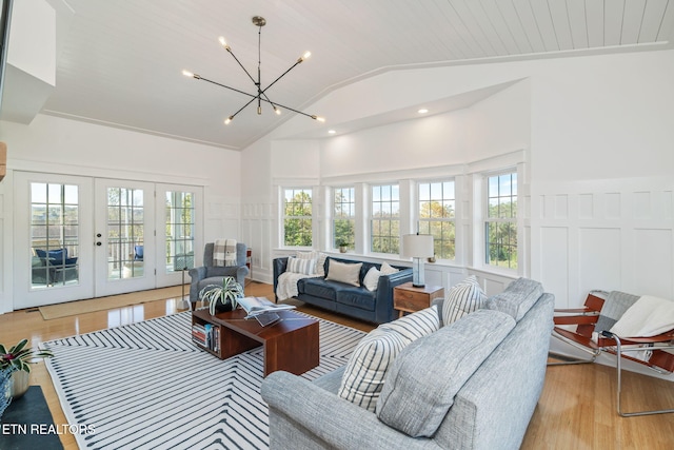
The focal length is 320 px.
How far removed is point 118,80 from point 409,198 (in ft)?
14.3

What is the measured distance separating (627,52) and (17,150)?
7319mm

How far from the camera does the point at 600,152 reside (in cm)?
299

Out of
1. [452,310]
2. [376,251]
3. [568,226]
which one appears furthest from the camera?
[376,251]

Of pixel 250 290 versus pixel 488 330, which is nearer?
pixel 488 330

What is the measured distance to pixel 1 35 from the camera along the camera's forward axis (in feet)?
5.38

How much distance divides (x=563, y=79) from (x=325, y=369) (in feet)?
11.9

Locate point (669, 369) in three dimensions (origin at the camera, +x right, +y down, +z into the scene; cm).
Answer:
(239, 104, 228)

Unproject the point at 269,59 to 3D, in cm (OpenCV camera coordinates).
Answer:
(-89, -216, 414)

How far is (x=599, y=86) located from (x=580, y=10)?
87cm

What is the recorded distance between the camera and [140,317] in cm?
425

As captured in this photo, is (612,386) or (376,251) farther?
(376,251)

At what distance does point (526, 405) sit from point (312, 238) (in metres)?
4.78

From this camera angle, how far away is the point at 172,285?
6121 millimetres

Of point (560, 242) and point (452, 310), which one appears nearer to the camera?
point (452, 310)

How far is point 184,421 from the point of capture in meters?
2.14

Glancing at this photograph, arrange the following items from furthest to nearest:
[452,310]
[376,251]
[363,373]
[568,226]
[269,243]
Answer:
1. [269,243]
2. [376,251]
3. [568,226]
4. [452,310]
5. [363,373]

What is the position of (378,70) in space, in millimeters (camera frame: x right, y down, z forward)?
(577, -2147, 4395)

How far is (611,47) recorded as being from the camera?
112 inches

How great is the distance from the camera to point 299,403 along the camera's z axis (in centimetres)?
134

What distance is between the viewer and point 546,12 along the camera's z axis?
2.56 metres

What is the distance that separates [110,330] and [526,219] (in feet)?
16.3

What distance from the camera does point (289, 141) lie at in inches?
244
